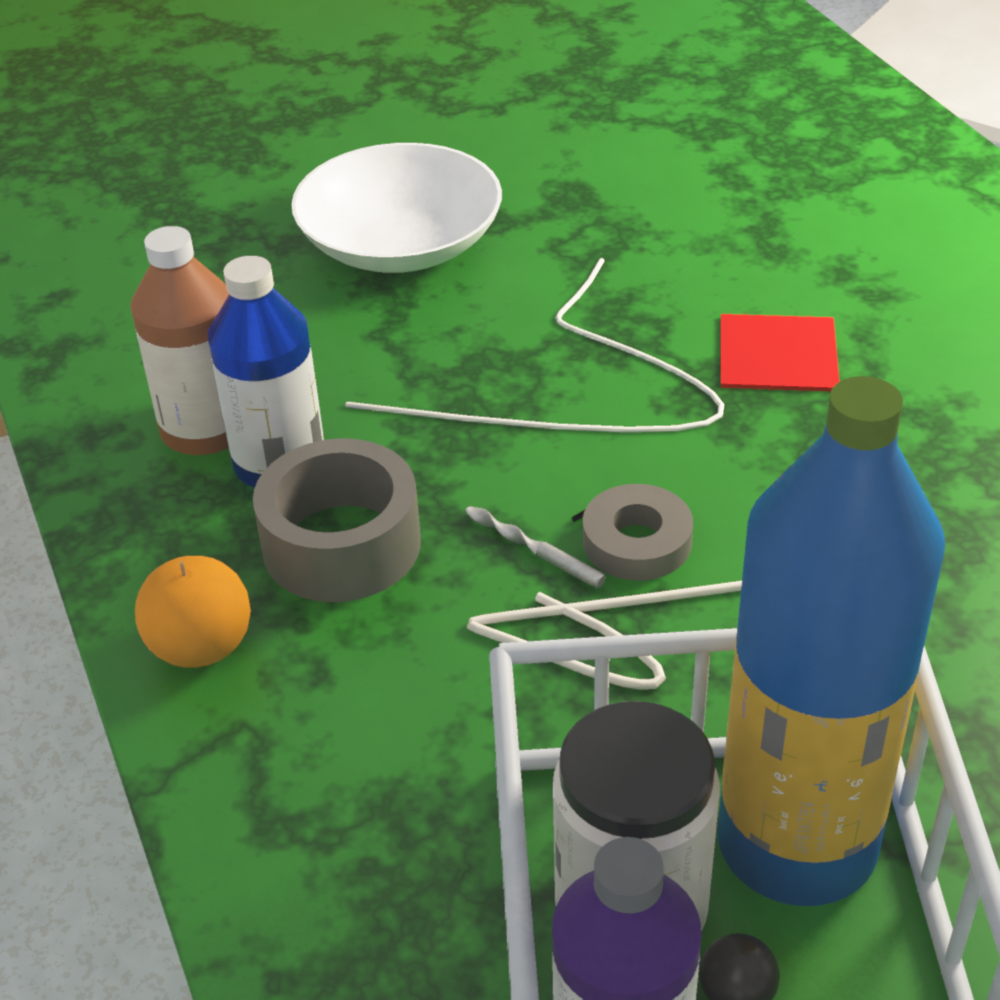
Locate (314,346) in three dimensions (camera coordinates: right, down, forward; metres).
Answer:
(-0.141, -0.117, 1.228)

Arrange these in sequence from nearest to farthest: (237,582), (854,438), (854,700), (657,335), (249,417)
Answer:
(854,438) → (854,700) → (237,582) → (249,417) → (657,335)

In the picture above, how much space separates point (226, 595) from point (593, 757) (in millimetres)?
289

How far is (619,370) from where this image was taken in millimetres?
1194

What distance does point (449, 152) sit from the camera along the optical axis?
1.351 m

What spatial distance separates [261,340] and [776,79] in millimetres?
693

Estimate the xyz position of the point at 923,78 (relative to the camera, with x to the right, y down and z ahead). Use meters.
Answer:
(0.522, -0.520, 1.986)

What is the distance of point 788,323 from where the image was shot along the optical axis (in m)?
1.223

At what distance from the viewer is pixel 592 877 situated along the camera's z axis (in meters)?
0.719

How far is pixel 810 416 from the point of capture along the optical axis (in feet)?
3.766

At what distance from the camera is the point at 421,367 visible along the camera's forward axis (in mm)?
1204

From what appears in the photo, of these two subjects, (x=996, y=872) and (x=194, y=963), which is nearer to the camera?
(x=996, y=872)

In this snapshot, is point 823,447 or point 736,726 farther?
point 736,726

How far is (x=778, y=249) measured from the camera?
1.302 metres

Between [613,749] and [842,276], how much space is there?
61.7 centimetres

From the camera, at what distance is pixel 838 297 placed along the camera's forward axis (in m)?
1.251

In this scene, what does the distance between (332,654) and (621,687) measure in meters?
0.180
